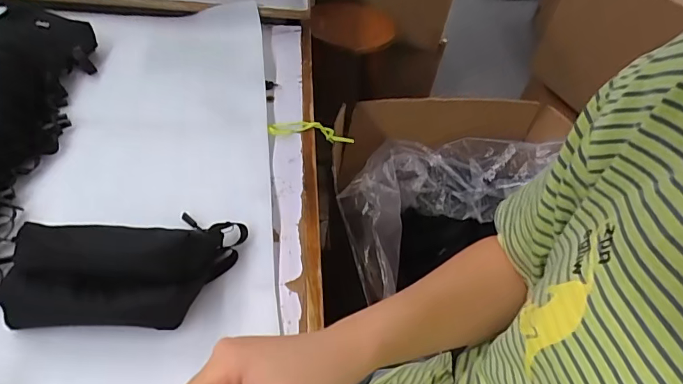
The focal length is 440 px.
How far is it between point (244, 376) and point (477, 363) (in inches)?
7.68

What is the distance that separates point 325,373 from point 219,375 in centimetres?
6.4

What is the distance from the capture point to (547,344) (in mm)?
265

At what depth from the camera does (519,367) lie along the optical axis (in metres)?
0.289

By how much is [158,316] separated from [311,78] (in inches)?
19.61

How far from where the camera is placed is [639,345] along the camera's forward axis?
22.1 cm

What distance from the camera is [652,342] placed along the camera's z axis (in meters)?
0.218

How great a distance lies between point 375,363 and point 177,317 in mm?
224

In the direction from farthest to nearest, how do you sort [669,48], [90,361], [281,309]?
1. [281,309]
2. [90,361]
3. [669,48]

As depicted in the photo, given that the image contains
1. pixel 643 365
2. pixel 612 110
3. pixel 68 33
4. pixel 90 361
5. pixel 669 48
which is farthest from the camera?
pixel 68 33

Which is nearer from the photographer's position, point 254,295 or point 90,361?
point 90,361

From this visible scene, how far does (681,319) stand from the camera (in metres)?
0.211

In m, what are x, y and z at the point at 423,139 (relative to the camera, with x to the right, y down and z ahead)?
(0.216, -0.140, 1.187)

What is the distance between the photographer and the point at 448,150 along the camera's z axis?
115.1 cm

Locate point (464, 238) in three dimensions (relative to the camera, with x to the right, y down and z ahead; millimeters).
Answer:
(299, 115, 1102)

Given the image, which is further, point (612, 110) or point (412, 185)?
point (412, 185)

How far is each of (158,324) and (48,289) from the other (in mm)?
103

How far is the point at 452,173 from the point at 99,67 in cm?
78.5

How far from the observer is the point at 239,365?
9.95 inches

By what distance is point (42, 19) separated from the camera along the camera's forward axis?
2.297ft

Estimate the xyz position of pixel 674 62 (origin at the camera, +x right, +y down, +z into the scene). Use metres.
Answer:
(0.170, -0.066, 0.235)

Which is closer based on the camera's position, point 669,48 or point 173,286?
point 669,48

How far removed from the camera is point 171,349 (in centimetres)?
41.6
